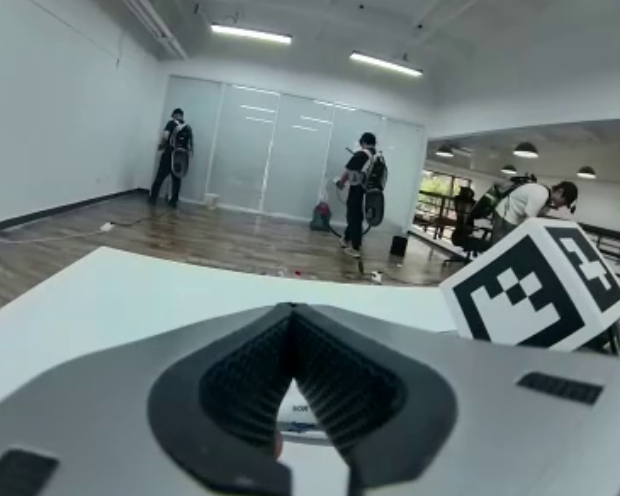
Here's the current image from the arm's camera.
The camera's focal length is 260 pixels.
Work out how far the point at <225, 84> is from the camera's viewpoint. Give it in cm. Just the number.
380.3
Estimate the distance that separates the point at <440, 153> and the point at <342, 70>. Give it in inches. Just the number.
104.5
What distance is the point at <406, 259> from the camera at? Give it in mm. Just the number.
3628
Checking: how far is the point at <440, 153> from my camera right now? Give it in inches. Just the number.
190.3
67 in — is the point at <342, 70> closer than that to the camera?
No
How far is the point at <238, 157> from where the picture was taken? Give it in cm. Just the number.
422.4
